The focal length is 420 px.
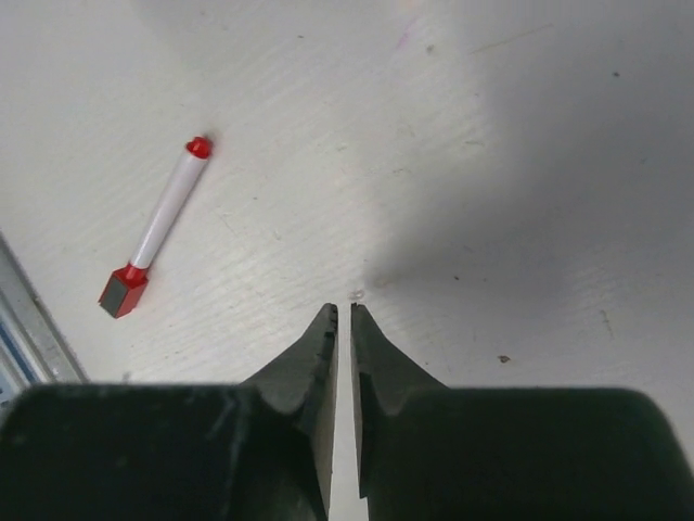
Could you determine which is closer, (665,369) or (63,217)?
(665,369)

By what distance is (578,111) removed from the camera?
0.409 feet

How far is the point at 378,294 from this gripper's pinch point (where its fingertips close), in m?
0.022

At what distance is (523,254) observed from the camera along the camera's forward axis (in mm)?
142

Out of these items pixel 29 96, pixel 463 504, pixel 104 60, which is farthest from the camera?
pixel 29 96

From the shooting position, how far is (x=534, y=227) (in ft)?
0.454

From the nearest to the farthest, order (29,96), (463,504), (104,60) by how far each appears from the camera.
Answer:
(463,504) → (104,60) → (29,96)

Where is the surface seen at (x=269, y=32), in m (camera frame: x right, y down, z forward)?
(-0.029, -0.083, 0.151)

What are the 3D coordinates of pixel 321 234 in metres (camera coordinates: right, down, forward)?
(-0.011, -0.011, 0.168)

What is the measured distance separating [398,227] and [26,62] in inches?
7.57

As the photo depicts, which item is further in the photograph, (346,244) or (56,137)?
(56,137)

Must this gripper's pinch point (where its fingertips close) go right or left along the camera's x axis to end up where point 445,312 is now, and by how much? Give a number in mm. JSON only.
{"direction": "right", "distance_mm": 38}

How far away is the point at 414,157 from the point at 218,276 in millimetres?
104

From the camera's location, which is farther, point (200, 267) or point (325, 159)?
point (200, 267)

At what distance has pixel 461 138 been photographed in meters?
0.139

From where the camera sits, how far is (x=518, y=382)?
0.512ft

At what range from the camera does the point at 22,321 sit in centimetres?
26.5

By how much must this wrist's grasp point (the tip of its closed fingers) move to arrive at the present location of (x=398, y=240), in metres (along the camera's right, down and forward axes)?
(0.020, -0.026, 0.007)

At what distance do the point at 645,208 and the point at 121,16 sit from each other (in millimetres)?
206

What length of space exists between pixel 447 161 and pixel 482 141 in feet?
0.041

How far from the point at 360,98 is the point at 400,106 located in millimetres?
15

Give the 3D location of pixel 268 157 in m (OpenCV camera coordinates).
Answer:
(-0.032, -0.041, 0.166)

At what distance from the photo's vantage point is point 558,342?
147 mm

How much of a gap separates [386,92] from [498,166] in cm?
4.5

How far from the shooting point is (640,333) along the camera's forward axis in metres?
0.136

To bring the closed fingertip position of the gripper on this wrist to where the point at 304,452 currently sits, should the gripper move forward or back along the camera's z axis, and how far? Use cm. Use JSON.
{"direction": "back", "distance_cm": 9.1}

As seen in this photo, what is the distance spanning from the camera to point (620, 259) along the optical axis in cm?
13.2
